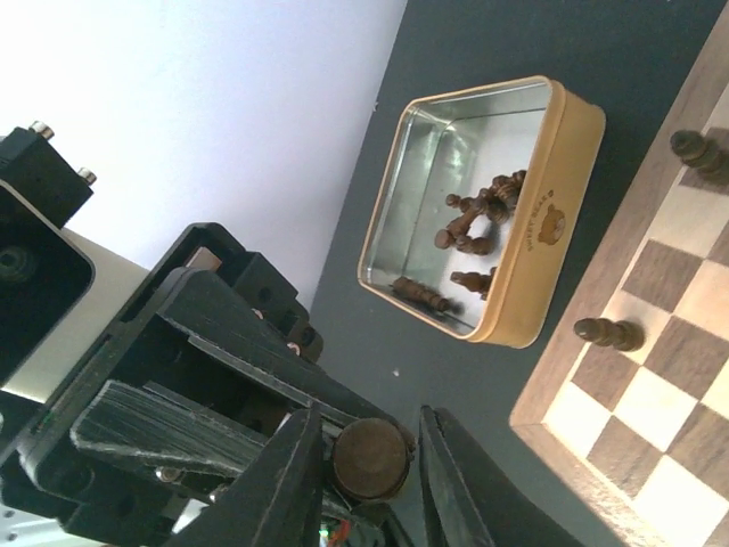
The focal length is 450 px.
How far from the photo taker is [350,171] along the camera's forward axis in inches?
28.13

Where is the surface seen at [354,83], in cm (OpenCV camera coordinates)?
(-0.8, -28.9, 67.2)

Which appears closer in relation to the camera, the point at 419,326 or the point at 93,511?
the point at 93,511

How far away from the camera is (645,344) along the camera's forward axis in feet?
0.756

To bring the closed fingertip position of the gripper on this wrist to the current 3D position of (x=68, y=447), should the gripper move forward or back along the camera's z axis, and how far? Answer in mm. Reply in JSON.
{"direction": "forward", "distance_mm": 21}

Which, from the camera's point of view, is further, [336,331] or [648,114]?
[336,331]

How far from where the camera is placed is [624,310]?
0.797 feet

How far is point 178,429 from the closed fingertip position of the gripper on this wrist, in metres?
0.050

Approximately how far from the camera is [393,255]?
46.2 centimetres

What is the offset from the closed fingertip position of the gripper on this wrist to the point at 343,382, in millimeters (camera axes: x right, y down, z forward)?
(-23, 99, 453)

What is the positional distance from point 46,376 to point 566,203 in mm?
297

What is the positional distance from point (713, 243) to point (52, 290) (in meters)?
0.269

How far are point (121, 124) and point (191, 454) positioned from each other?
584mm

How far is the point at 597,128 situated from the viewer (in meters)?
0.295

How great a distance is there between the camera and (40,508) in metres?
0.123

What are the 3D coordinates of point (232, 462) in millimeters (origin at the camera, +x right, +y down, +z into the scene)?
(-30, 44, 103)

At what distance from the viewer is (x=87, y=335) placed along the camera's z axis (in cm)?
13.9

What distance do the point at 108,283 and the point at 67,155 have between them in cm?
52.8

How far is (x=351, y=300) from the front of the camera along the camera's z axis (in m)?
0.568

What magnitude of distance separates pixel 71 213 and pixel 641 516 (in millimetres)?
273

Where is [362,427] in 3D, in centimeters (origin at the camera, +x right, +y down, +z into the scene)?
(0.1, 3.3, 9.6)

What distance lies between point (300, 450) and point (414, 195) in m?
0.408

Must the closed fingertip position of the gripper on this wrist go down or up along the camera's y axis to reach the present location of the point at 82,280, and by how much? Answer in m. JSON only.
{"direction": "up", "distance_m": 0.032}

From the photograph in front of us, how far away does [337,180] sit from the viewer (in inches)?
28.01

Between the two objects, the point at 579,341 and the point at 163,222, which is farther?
the point at 163,222

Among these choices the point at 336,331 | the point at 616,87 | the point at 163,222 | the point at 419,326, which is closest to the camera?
the point at 616,87

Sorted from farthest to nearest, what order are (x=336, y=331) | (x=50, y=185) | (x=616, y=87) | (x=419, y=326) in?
1. (x=336, y=331)
2. (x=419, y=326)
3. (x=616, y=87)
4. (x=50, y=185)
